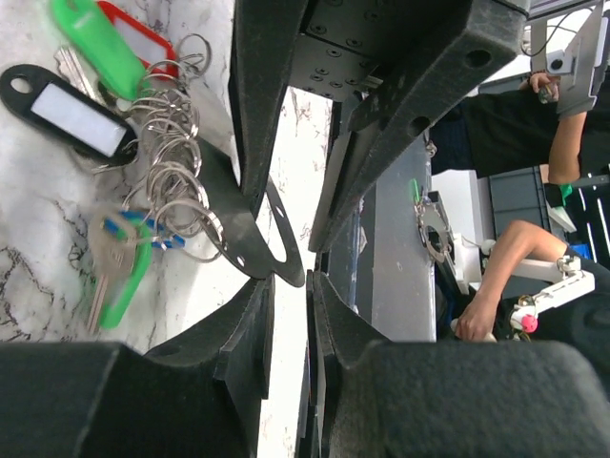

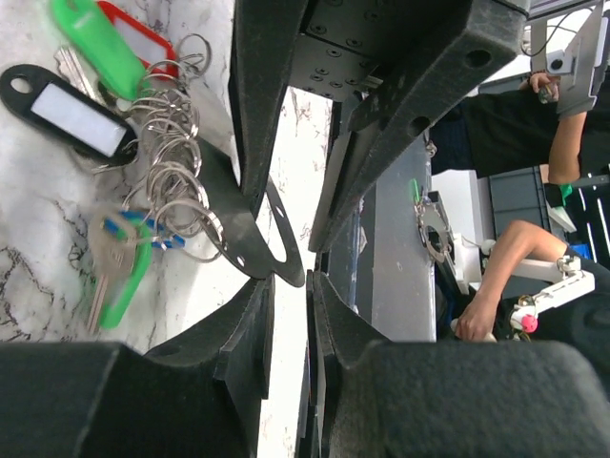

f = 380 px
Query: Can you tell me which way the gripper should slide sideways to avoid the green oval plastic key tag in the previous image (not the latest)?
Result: Right
